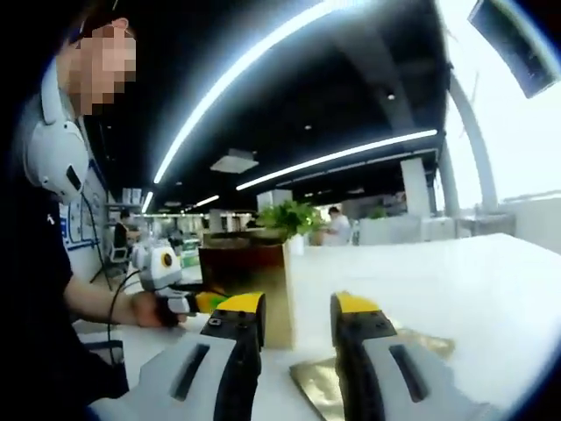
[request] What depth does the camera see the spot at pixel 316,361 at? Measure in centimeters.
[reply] Estimated at 17.7 cm.
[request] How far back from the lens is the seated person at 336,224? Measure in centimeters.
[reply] The camera is 304.4 cm from the seated person at 336,224.
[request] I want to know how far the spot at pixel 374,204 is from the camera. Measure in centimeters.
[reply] I'd say 513.3 cm.
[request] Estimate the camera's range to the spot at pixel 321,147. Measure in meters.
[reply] Its depth is about 4.178 m.
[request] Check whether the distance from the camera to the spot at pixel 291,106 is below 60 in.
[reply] no
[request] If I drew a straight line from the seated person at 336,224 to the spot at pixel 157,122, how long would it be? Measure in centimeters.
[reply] Approximately 365.8 cm.
